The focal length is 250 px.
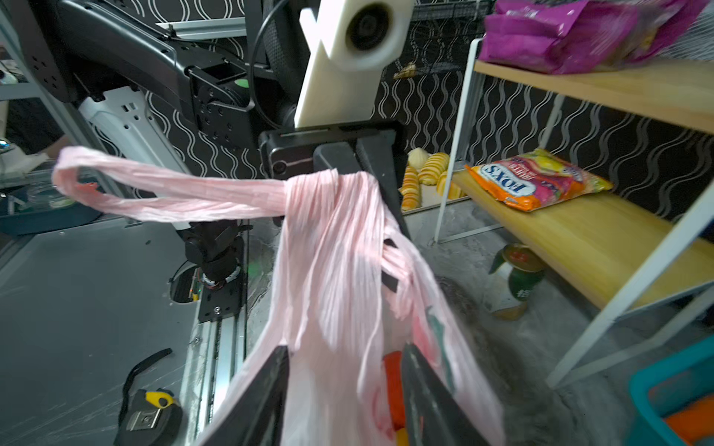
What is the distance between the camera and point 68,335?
430 mm

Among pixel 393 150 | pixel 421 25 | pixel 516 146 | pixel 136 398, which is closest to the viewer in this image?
pixel 393 150

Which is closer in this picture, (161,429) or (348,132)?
(348,132)

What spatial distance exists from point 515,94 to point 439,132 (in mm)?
229

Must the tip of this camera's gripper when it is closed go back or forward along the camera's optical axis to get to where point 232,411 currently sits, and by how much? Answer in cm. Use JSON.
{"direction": "back", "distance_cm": 3.0}

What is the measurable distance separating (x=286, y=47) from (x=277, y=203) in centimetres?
12.0

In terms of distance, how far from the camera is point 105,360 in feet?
1.299

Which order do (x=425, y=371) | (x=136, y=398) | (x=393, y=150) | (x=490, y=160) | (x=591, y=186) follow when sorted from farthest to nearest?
(x=490, y=160)
(x=591, y=186)
(x=136, y=398)
(x=393, y=150)
(x=425, y=371)

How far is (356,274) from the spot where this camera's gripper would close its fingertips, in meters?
0.034

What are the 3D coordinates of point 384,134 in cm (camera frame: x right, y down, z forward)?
(2.8, -5.3, 17.2)

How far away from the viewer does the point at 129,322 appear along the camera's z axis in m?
0.444

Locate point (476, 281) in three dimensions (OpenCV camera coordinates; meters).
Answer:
(0.255, 0.118, 0.478)

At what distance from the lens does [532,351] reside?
37.9 centimetres

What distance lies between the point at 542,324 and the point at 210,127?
21.45 inches

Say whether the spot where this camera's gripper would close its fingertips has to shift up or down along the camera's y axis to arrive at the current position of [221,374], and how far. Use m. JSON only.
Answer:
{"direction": "down", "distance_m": 0.173}

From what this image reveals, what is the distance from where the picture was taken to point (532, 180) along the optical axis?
0.381 m

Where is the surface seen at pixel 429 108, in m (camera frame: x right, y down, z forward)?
(0.271, -0.323, 0.793)

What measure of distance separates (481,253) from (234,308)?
0.505 metres

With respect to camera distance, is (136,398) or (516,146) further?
(516,146)

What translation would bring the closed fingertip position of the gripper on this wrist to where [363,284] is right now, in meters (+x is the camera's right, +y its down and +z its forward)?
(0.010, -0.021, 0.021)

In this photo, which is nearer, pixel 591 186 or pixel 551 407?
pixel 551 407

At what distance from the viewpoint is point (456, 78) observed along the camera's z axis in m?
0.770

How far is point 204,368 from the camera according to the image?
38.0 cm

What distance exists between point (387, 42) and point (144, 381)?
1.674 feet

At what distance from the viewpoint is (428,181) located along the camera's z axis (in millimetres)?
729

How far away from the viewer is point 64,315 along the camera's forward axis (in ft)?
1.514

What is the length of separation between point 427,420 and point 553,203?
42.1 centimetres
